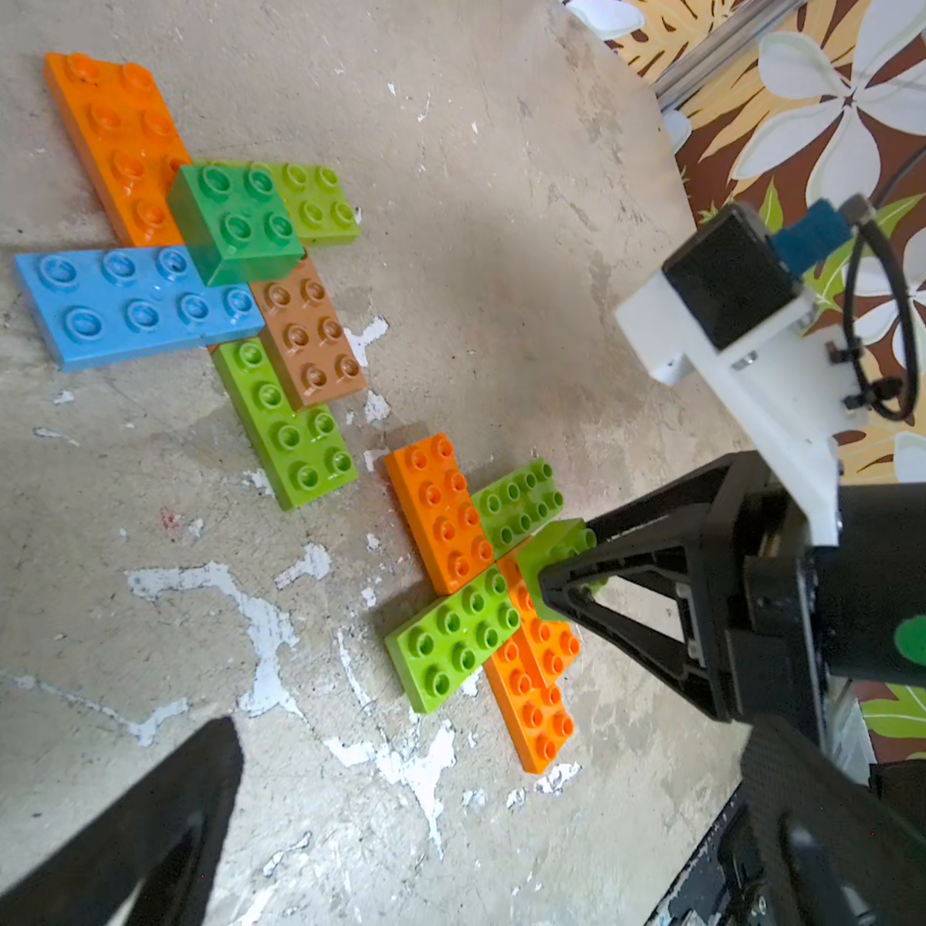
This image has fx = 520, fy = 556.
Q1. Does the orange brick at (112, 107) measure less than 8.2 centimetres from side to side? Yes or no?
A1. Yes.

Q2. I'd like the distance from the camera to the lime brick at (297, 438).
A2. 20.1 centimetres.

Q3. distance camera the orange brick at (112, 107)
A3. 17.5 centimetres.

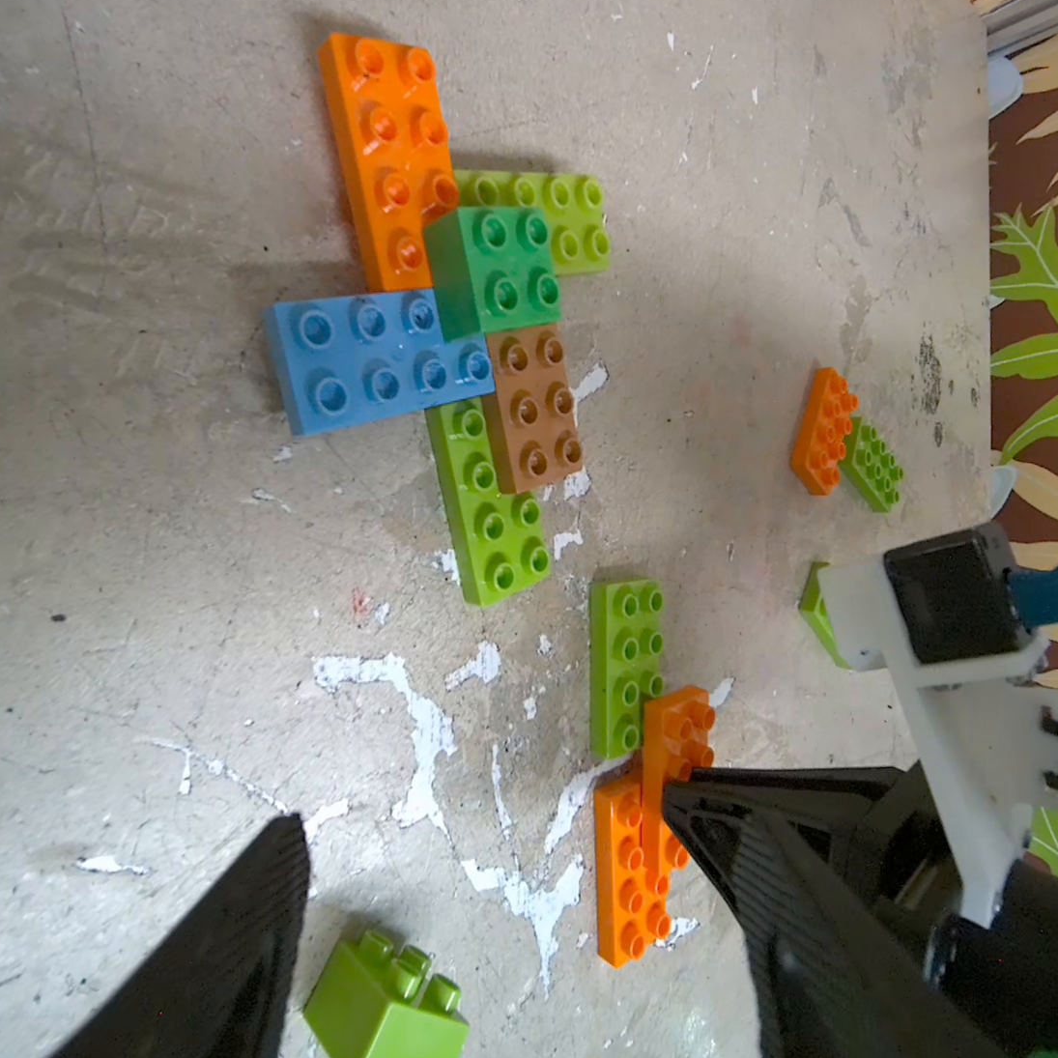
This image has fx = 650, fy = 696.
Q4. I'd like the distance from the camera to the square lime brick at (627, 606).
A4. 25.8 centimetres.

Q5. distance camera the orange brick at (376, 74)
A5. 17.5 centimetres.

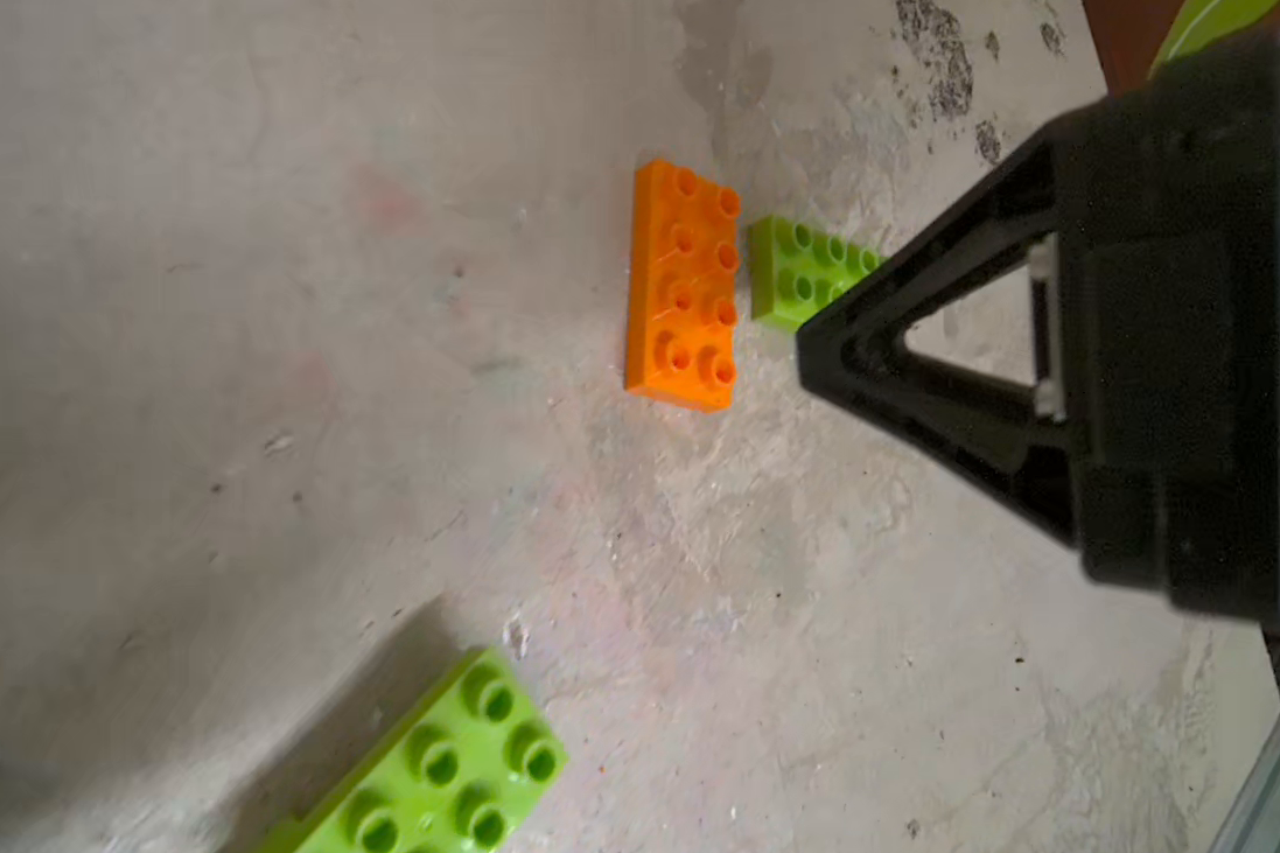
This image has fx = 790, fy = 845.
Q6. I'd like the distance from the camera to the square lime brick at (811, 264).
A6. 25.5 centimetres.

Q7. distance camera the orange plate at (687, 210)
A7. 22.7 centimetres.

